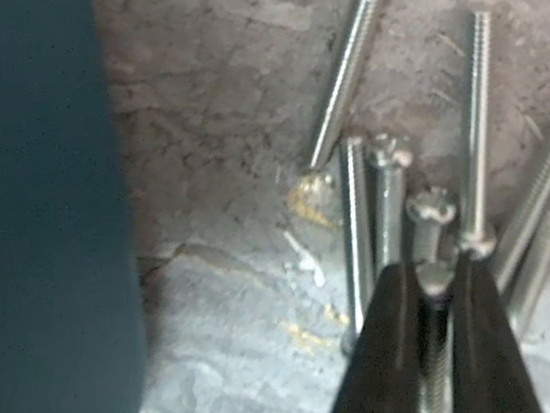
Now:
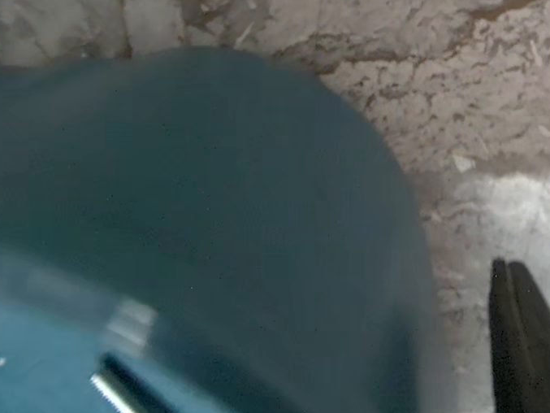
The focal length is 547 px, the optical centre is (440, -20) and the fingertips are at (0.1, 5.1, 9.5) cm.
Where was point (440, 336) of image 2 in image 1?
[112, 144]
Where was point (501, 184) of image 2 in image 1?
out of view
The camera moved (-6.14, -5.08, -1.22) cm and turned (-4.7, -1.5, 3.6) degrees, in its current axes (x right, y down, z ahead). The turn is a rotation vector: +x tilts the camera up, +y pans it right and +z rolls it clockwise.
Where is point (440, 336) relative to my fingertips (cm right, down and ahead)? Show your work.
Match in image 1: (112, 144)
Lens distortion: small
Corrected for the turn = (112, 144) rotated by (4.7, 1.5, -3.6) degrees = (147, 113)
Parallax in x = 147 - 440 = -293 px
Pixels from centre = 147 - 440 = -293 px
Depth = (focal length * move right - pixels from centre * move ahead) / parallax = (547 * (-6.14) - (-293) * (-1.22)) / (-293) = (-3358.58 - 357.46) / (-293) = -3716.04 / (-293) = 12.7 cm
Right of the camera ~ 0.0 cm
Down from the camera ~ 7.7 cm
From the fingertips = (right, down, depth) - fingertips = (0.0, 7.7, 12.7) - (0.1, 5.1, 9.5) = (-0.1, 2.6, 3.2) cm
Would the fingertips close on that exact spot? no
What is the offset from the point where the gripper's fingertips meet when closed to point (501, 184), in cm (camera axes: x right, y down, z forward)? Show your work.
Match in image 1: out of view, so can't triangulate
Depth by eye ~ 11.4 cm
Right of the camera ~ 1.3 cm
Down from the camera ~ 4.0 cm
From the fingertips = (right, down, depth) - fingertips = (1.3, 4.0, 11.4) - (0.1, 5.1, 9.5) = (1.2, -1.1, 1.9) cm
Would the fingertips close on that exact spot? no
